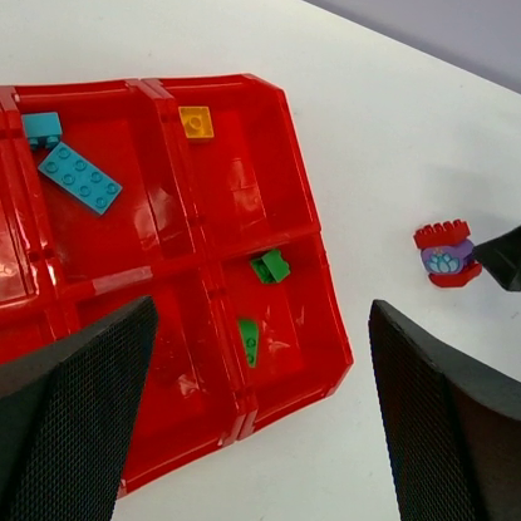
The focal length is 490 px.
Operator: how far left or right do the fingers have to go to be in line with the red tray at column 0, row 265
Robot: Left by 22.4 centimetres
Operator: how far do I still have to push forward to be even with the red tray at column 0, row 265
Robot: 15.8 centimetres
